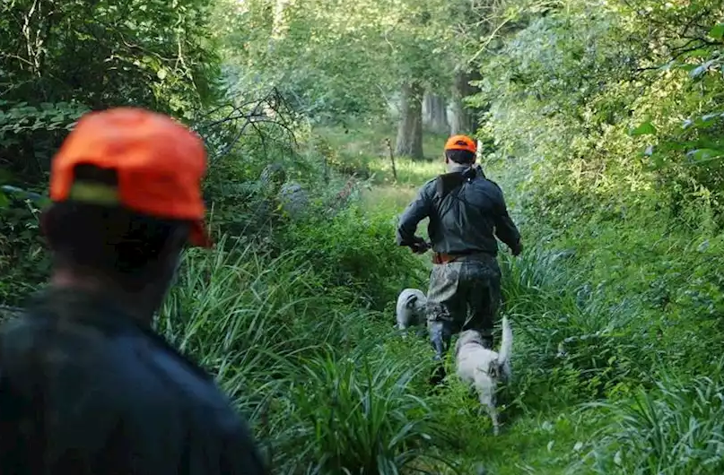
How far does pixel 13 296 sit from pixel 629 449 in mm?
5058

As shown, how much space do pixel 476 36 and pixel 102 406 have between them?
24.4 meters

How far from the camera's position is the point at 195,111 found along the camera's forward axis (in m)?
11.3

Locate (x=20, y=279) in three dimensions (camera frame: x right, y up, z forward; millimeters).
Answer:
(-2727, -337, 9203)

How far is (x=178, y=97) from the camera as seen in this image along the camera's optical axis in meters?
11.3

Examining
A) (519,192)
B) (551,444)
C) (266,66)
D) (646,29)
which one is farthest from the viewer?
(266,66)

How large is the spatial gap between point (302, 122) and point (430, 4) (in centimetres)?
1679

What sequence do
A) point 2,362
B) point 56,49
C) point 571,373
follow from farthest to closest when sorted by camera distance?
point 56,49, point 571,373, point 2,362

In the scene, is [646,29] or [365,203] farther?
[365,203]

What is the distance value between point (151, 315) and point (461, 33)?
81.6 ft

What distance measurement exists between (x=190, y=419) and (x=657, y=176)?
12.1 m

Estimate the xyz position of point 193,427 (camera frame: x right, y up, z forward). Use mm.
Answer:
(-241, -273, 1625)

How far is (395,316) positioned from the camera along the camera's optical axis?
10700 millimetres

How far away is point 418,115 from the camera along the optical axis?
31.8 metres

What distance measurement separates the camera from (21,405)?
64.8 inches

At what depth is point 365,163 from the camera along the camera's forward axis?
87.7 feet

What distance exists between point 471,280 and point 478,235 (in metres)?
0.37

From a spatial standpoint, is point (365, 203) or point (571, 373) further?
point (365, 203)

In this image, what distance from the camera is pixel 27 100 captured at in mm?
10355

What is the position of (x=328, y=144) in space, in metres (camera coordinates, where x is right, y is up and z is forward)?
(-0.64, 1.80, 22.21)

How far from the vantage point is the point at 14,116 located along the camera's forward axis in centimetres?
943

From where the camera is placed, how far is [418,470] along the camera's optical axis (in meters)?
6.65

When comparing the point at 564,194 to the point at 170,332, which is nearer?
the point at 170,332
